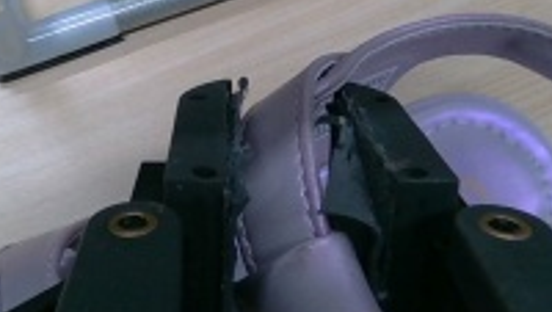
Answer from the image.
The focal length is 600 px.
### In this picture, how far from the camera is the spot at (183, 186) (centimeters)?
7.7 centimeters

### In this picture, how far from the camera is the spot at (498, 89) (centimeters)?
17.2 centimeters

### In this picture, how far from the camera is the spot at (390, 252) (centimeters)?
8.2 centimeters

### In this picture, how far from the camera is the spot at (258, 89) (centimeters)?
16.6 centimeters

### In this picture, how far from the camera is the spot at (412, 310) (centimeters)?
8.4 centimeters

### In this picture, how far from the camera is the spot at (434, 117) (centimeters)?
14.6 centimeters

